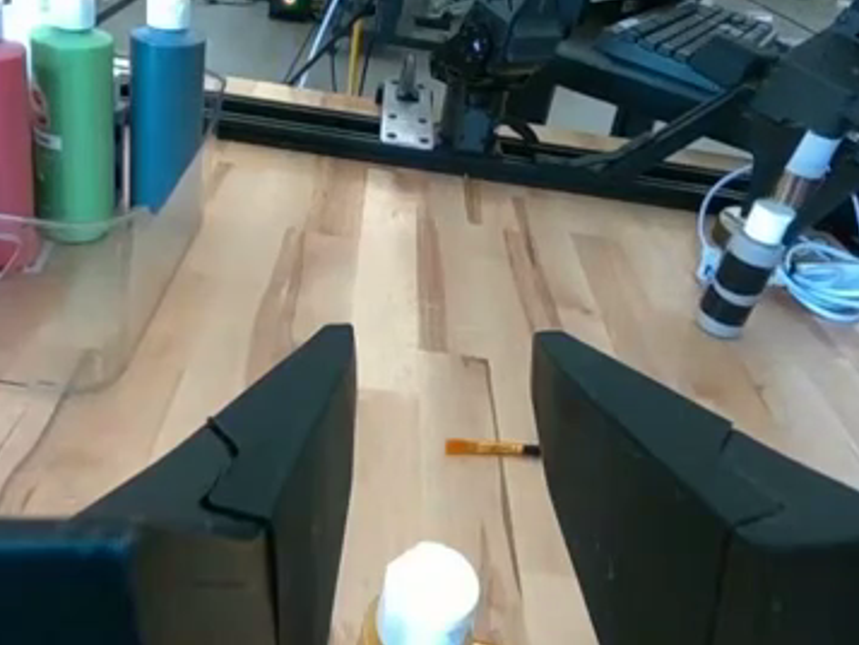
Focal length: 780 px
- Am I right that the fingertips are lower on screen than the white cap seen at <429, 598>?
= no
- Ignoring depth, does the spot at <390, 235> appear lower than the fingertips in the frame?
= no
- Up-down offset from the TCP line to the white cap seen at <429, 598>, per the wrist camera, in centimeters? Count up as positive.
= -11.5
